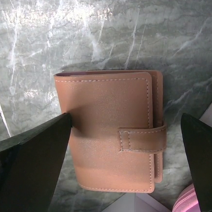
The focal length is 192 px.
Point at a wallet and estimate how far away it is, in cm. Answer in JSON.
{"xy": [111, 128], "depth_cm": 13.9}
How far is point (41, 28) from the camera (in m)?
0.139
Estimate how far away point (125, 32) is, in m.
0.138
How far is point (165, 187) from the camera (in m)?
0.192
